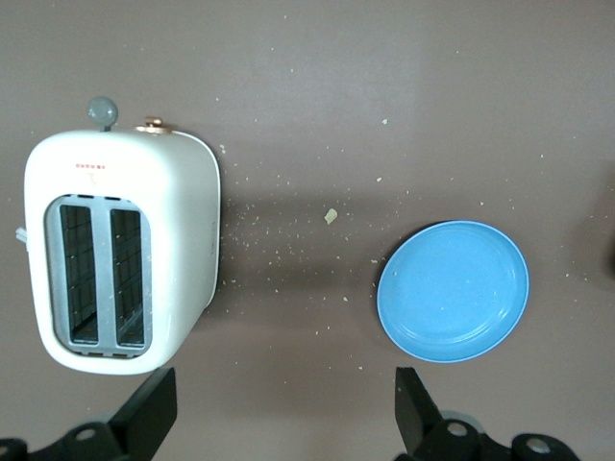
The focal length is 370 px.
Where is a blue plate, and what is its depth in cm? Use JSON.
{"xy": [454, 288], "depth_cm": 49.7}
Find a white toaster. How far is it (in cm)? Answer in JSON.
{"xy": [122, 204], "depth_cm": 30.6}
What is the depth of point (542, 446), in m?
0.093
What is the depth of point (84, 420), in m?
0.545
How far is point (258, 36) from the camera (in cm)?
42.0
